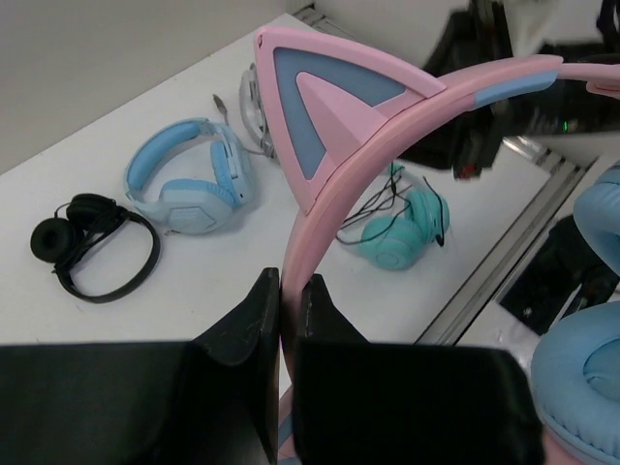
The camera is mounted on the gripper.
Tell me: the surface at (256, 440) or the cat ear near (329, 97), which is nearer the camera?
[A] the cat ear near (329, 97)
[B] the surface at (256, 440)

B

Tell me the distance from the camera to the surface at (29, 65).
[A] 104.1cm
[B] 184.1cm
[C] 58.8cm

C

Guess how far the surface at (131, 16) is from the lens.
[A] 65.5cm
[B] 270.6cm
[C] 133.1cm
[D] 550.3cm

A

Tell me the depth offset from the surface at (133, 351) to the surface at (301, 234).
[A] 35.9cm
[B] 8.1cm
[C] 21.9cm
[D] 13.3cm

B

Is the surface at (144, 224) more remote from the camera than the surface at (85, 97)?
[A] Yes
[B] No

B

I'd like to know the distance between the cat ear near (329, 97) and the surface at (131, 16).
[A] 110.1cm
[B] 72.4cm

B

